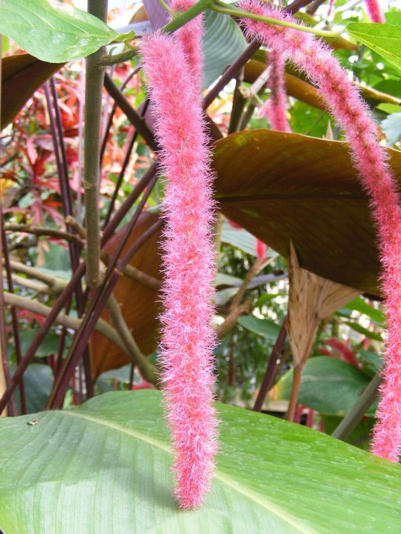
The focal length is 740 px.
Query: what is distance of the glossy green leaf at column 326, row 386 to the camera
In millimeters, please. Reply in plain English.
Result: Relative to the camera, the glossy green leaf at column 326, row 386 sits at a depth of 767 mm.
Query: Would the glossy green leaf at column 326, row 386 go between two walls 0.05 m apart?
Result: no
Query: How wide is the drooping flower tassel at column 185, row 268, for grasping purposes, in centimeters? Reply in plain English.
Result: A gripper closing on the drooping flower tassel at column 185, row 268 needs an opening of about 2.7 cm.
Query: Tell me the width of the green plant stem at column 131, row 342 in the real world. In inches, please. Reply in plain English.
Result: To fit around the green plant stem at column 131, row 342, the fingers should spread 0.4 in.
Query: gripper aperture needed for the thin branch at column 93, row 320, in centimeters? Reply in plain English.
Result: The span of the thin branch at column 93, row 320 from edge to edge is 0.8 cm.
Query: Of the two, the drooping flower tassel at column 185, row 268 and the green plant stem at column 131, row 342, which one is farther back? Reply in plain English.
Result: Of the drooping flower tassel at column 185, row 268 and the green plant stem at column 131, row 342, the more remote from the camera is the green plant stem.
